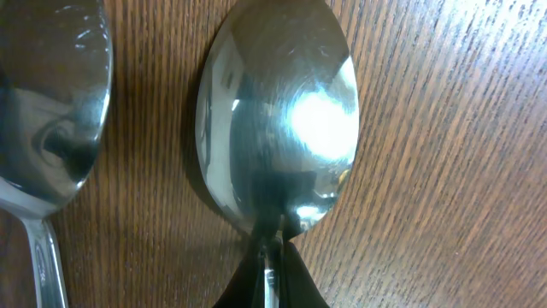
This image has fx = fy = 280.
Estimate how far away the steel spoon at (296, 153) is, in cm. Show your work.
Real span ≈ 4.5 cm
Edge pixels: (197, 153), (355, 153)
Span in pixels = 355 - 197 = 158 px
Depth = focal length * real span / span in pixels = 280 * 4.5 / 158 = 8.0 cm
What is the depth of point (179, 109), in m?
0.080
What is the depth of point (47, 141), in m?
0.071
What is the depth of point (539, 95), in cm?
7.7
